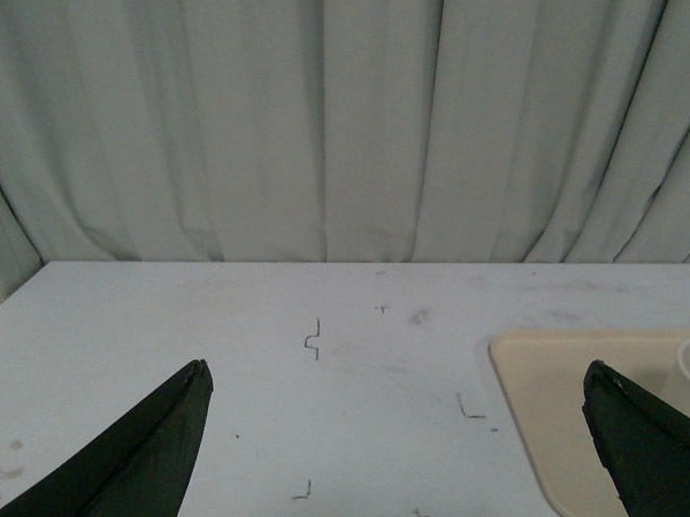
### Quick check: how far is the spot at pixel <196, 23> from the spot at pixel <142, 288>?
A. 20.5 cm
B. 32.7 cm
B

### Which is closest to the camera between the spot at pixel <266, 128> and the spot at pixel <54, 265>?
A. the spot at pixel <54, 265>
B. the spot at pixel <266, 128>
B

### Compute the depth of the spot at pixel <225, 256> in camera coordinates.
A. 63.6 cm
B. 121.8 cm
A

